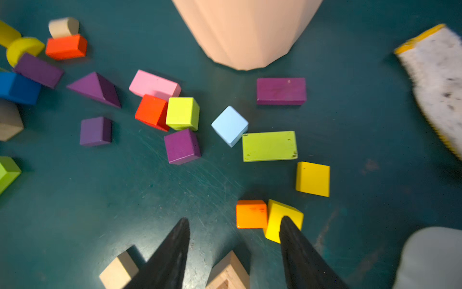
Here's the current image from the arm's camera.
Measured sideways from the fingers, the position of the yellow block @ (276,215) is 4.3 cm to the right.
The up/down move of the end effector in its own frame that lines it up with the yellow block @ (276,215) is 4.6 cm down.
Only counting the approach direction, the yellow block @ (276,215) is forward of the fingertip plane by 4.6 cm.
